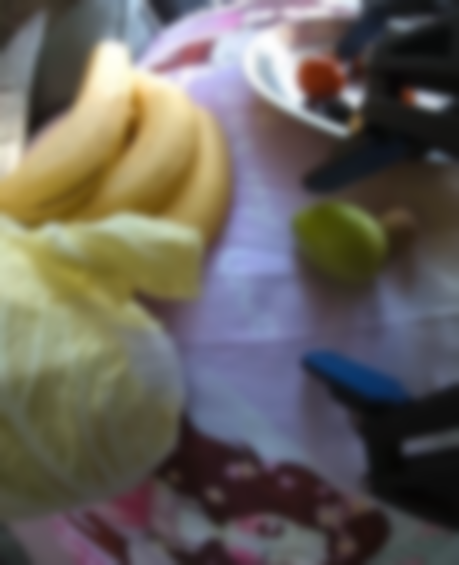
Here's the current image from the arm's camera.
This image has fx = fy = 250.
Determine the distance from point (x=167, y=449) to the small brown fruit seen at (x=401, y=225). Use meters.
0.164 m.

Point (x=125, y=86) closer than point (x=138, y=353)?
No.

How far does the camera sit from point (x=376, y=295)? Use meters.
0.118 m.

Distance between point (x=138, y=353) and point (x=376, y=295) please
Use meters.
0.118 m.

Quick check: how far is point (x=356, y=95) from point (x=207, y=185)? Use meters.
0.154 m.

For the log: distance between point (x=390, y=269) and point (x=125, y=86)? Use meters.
0.186 m.

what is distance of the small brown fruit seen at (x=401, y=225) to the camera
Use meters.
0.105 m.

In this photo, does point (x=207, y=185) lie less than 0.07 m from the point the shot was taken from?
No.

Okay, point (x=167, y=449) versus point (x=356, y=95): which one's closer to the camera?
Point (x=167, y=449).

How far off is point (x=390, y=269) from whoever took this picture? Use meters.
0.118 m.

